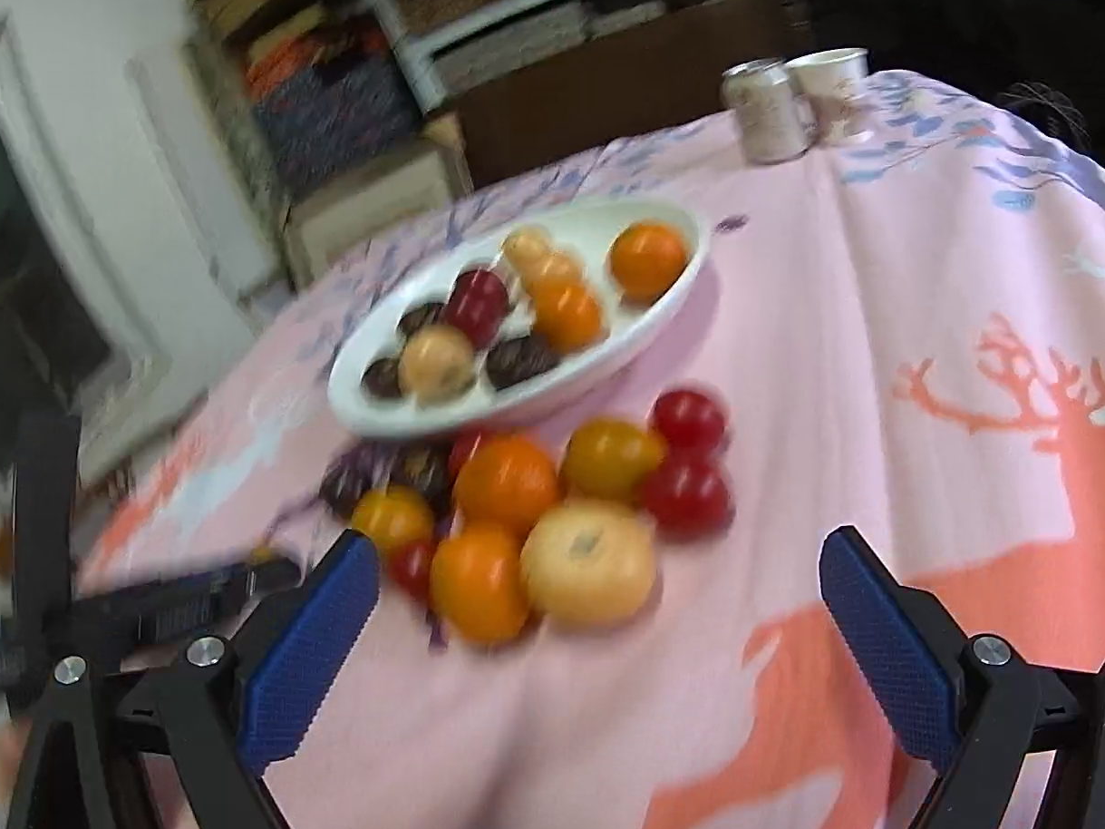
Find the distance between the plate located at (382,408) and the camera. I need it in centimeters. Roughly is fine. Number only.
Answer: 32
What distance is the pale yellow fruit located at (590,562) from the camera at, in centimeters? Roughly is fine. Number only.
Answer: 16
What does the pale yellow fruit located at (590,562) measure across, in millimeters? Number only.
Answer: 43
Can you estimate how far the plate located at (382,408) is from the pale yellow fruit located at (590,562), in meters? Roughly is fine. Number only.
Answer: 0.21
